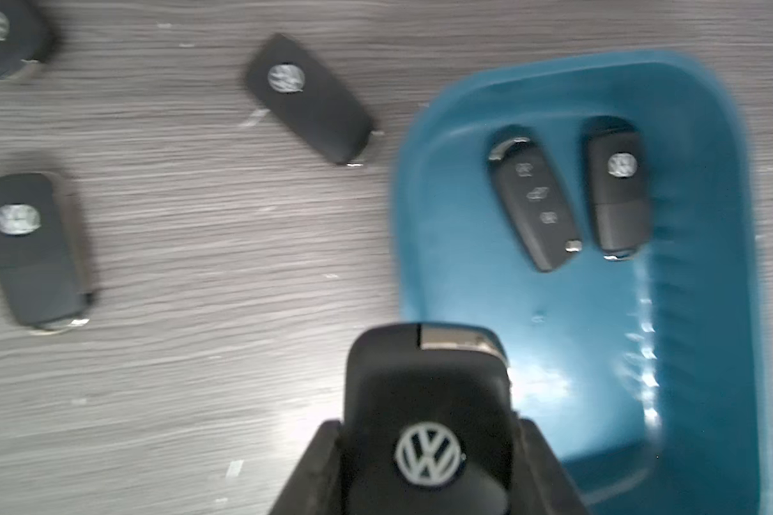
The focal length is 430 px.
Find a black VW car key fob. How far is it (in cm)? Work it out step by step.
Location: (32, 229)
Edges: (18, 173), (56, 331)
Span in pixels = sqrt((56 - 18)^2 + (331 - 173)^2) = 163 px
True span ≈ 7.0 cm
Distance = focal length * true span / span in pixels = 430 * 7.0 / 163 = 18.5 cm
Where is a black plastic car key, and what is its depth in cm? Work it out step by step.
Location: (526, 181)
Edges: (506, 142), (564, 263)
Span in pixels = sqrt((564 - 506)^2 + (263 - 142)^2) = 134 px
True span ≈ 6.6 cm
Distance = focal length * true span / span in pixels = 430 * 6.6 / 134 = 21.2 cm
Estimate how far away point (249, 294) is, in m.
0.220
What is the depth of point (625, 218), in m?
0.226
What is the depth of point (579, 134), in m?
0.235
